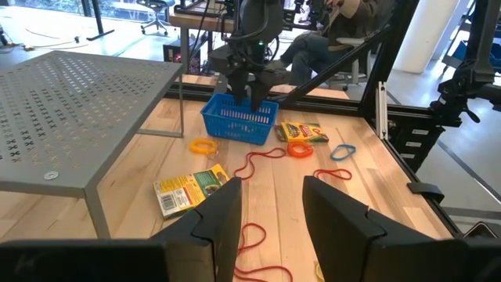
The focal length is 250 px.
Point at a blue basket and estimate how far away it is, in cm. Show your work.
Position in the image: (233, 124)
Opposite edges: (201, 111), (273, 125)
Apparent size = sqrt((273 - 201)^2 + (125 - 111)^2) = 73 px
Physical size: about 15.4 cm
Distance = focal length * physical size / apparent size = 250 * 15.4 / 73 = 52.7 cm
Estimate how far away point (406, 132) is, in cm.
72.6
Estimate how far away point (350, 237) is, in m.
0.067
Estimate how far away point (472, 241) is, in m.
0.035
